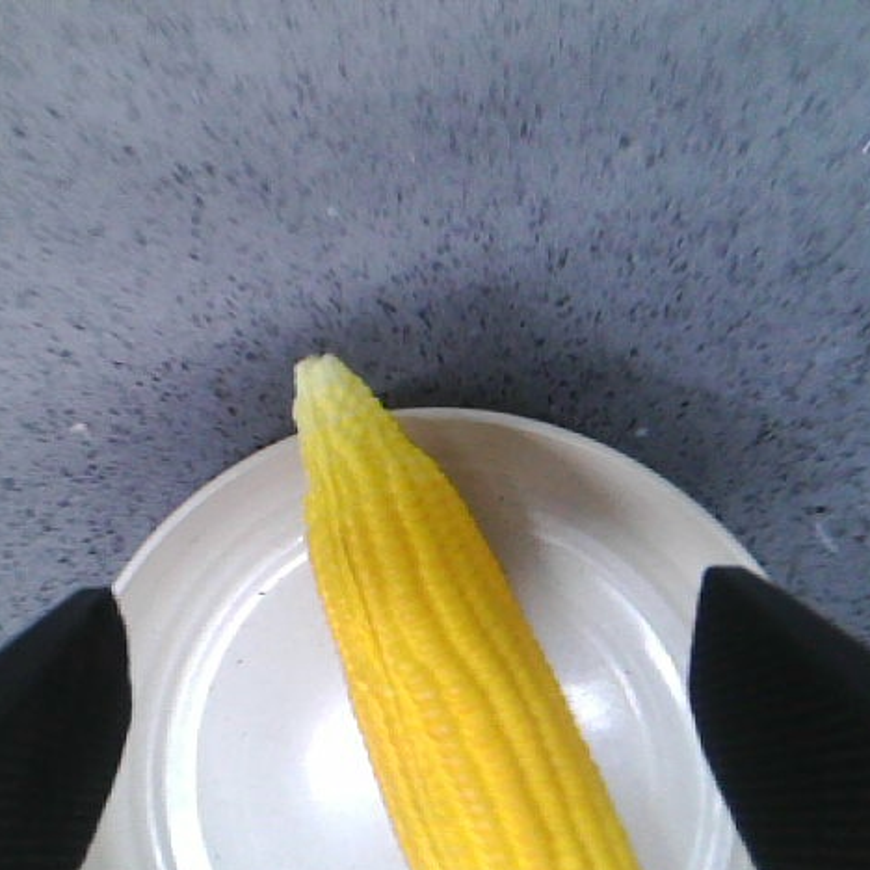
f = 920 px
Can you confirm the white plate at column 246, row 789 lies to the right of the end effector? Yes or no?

no

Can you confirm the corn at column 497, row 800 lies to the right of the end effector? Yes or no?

yes

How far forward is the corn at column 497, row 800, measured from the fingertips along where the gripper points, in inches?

2.1 in along the approach axis.

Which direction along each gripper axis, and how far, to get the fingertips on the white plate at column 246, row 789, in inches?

It's 1.7 in to the left, 4.5 in down and 3.7 in forward.

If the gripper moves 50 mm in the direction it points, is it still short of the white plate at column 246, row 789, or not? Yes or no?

yes

